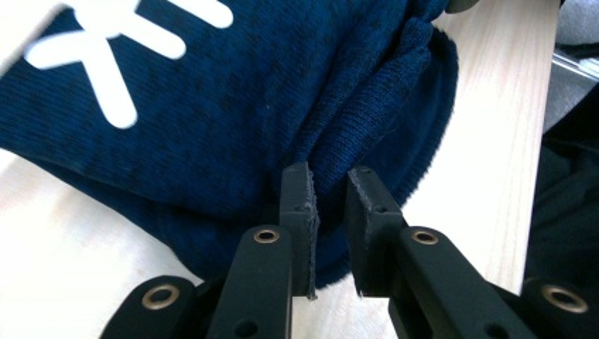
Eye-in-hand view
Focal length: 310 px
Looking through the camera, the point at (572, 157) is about 310 mm away.
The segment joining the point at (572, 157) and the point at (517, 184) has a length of 206 mm.
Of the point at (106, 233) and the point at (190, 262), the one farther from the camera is the point at (106, 233).
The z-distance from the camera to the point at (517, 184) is 174 mm.
